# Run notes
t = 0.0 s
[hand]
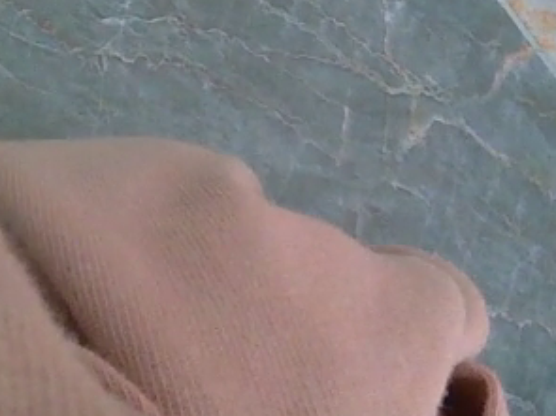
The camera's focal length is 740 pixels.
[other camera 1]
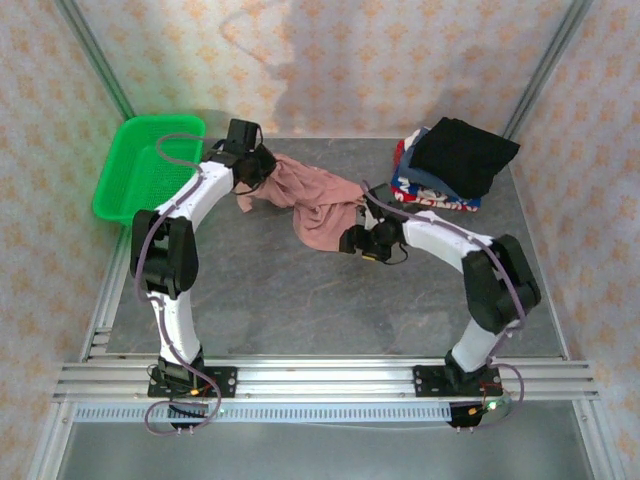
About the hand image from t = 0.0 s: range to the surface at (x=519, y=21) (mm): 363
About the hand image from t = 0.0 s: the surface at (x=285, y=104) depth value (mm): 271
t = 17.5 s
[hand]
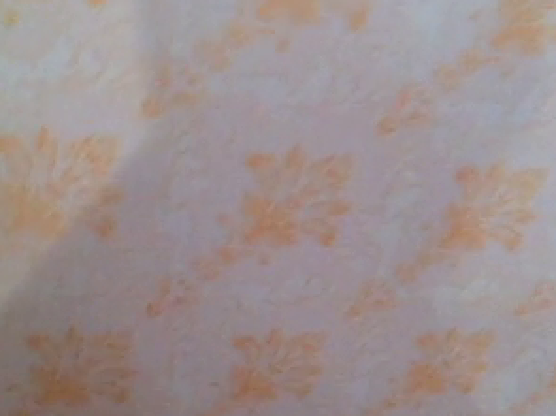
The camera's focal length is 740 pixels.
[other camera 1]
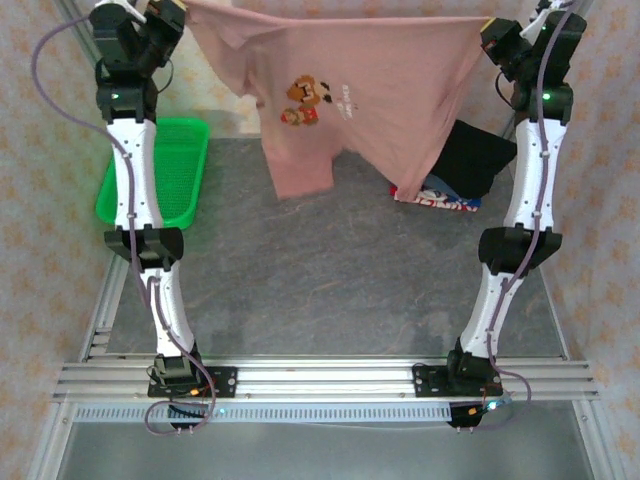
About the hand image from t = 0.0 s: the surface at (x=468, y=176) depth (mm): 339
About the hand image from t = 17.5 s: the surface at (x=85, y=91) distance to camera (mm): 256
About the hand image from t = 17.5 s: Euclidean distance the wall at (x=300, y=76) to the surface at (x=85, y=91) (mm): 78
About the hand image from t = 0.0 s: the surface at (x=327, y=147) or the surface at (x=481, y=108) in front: surface at (x=327, y=147)
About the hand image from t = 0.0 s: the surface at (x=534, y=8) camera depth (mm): 367
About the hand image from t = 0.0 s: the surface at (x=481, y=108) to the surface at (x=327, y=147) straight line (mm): 97
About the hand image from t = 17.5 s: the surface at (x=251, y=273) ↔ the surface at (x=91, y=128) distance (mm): 97
